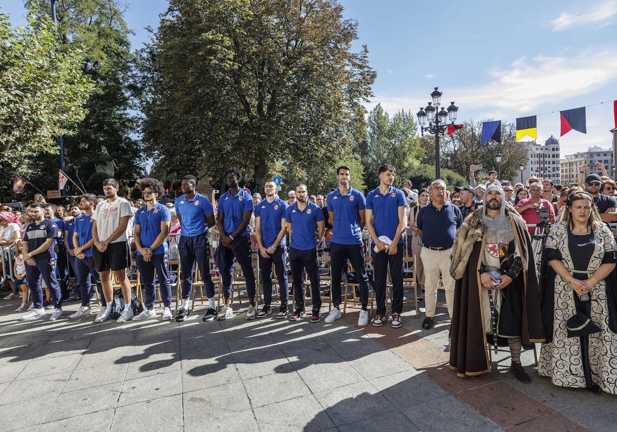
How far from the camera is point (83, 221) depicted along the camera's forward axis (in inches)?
253

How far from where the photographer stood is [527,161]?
4366 cm

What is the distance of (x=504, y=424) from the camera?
2795 millimetres

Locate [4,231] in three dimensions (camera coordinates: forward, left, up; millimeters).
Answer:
(8062, 6489, -324)

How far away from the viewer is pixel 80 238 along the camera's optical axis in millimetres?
6445

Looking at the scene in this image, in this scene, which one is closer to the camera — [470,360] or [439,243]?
[470,360]

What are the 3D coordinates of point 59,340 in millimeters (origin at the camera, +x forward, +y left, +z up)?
(5137, 3380, -1695)

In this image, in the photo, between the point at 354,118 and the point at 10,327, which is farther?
the point at 354,118

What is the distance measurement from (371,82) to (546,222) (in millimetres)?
18586

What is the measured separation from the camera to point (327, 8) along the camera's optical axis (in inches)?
801

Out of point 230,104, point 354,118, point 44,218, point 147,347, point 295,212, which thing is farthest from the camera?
point 354,118

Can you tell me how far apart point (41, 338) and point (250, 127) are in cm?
1474

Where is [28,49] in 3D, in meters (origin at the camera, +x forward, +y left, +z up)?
(11.46, 8.51, 5.06)

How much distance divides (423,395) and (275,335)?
222 centimetres

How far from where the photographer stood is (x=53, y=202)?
961 inches

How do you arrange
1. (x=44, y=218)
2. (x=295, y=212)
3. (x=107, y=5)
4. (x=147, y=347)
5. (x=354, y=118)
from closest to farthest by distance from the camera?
(x=147, y=347), (x=295, y=212), (x=44, y=218), (x=354, y=118), (x=107, y=5)

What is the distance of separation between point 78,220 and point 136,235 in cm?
139

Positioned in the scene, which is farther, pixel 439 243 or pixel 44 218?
pixel 44 218

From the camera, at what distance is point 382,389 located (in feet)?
11.2

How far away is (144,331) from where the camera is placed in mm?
5312

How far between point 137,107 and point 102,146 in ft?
12.3

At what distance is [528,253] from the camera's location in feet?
11.5

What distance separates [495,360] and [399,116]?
46.9m
